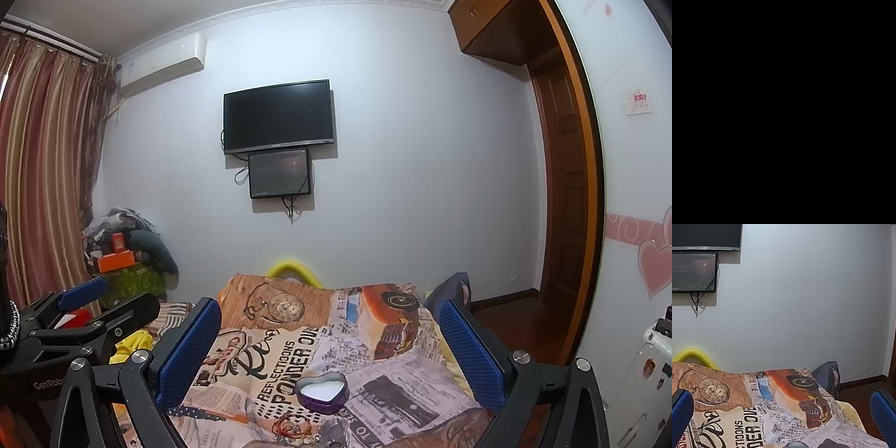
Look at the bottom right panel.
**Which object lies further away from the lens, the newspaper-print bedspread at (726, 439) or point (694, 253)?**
Point (694, 253)

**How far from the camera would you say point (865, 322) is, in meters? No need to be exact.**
Approximately 2.10 m

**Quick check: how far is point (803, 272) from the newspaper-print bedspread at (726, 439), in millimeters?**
Approximately 1524 mm

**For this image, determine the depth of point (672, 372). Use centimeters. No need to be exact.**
Approximately 78 cm

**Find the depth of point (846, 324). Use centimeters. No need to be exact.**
Approximately 201 cm

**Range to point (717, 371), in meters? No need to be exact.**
Approximately 1.06 m

